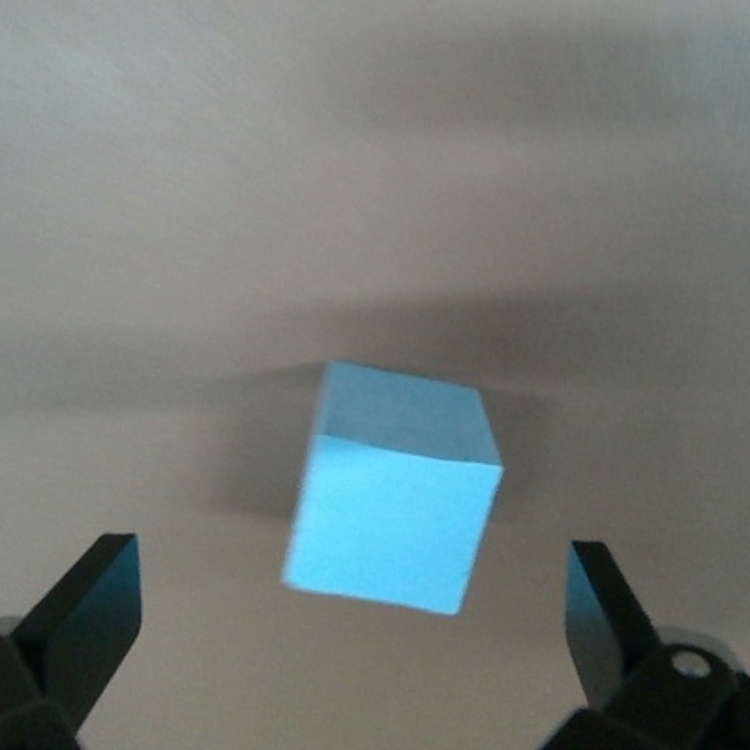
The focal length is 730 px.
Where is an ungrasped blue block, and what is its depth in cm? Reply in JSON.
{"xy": [404, 467], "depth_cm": 22.9}
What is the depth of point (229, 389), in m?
0.277
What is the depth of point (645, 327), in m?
0.276
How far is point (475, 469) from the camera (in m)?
0.230
